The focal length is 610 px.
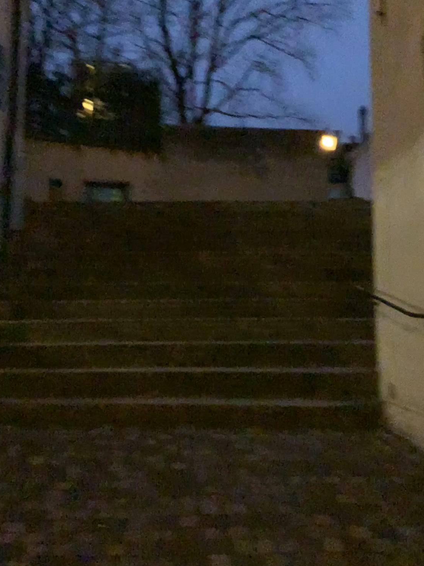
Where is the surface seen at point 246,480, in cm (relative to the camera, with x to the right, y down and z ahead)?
(16, 92, 290)

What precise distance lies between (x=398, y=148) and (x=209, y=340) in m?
2.21

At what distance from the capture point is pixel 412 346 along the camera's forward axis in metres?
3.31

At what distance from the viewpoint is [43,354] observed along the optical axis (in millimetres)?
4705

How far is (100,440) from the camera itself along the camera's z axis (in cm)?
343

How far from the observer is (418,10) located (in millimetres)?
3189

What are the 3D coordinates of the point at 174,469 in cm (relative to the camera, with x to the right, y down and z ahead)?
(-18, 91, 303)

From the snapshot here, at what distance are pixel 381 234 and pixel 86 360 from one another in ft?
7.66

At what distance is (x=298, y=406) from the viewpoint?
4003mm

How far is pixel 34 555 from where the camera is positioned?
228 centimetres

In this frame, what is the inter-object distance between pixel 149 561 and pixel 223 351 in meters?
2.57

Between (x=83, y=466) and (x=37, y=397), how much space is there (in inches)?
49.0

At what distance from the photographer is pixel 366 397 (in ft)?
13.5

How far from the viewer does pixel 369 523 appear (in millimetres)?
2487

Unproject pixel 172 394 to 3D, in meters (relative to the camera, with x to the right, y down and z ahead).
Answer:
(-0.27, 0.75, 4.15)

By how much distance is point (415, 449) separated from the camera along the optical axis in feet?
10.7

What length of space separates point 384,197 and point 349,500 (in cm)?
179
